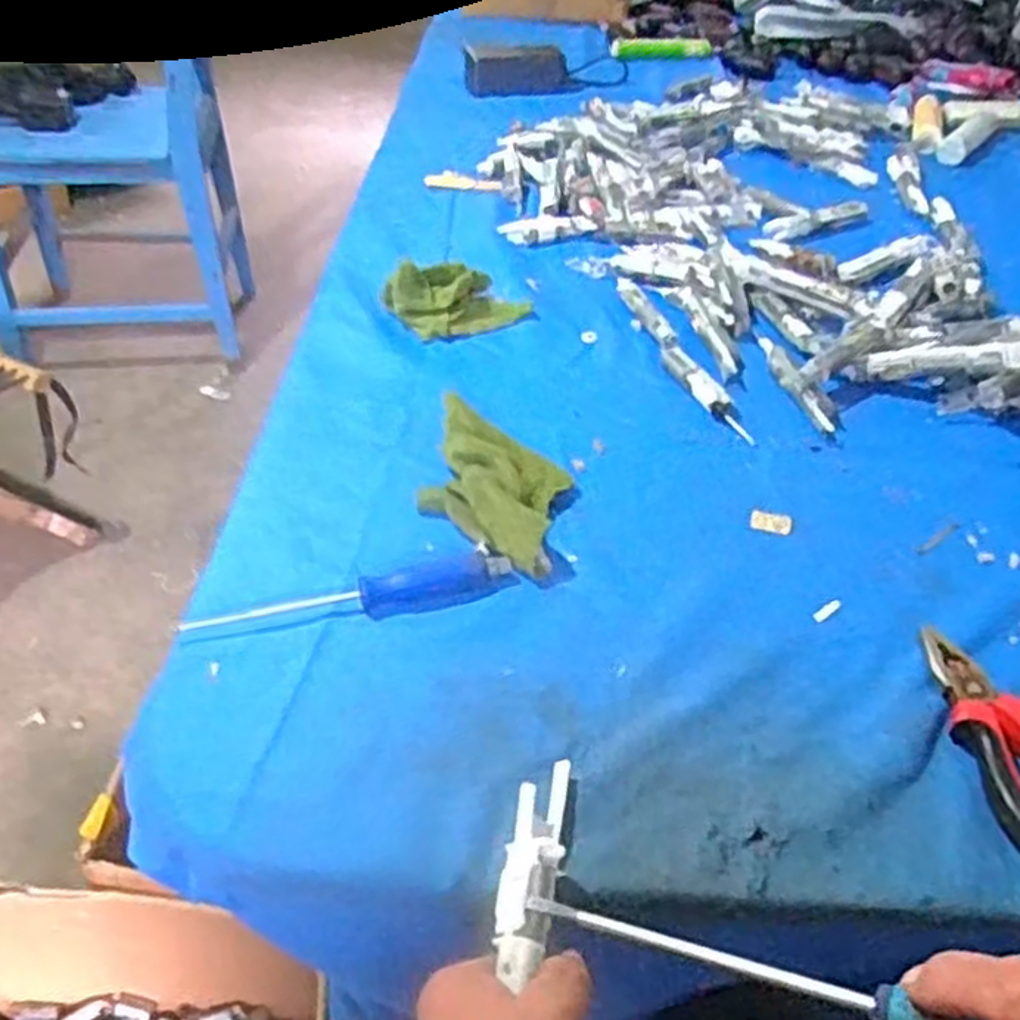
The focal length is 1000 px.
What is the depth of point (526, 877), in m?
0.435
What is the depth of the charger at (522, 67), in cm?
131.7
